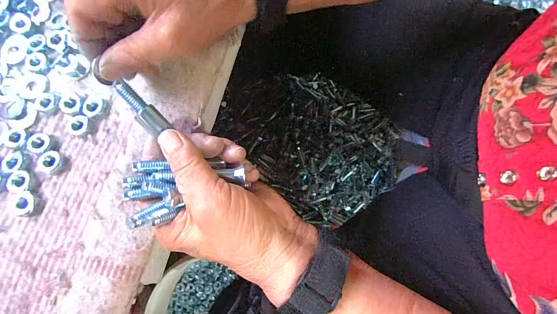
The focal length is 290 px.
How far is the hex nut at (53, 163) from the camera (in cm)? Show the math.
Opposite edges: (36, 162), (67, 162)
Physical span: about 2.3 cm
Span in the image = 67 - 36 = 31 px
Distance = focal length * physical span / span in the image = 290 * 2.3 / 31 = 21.5 cm
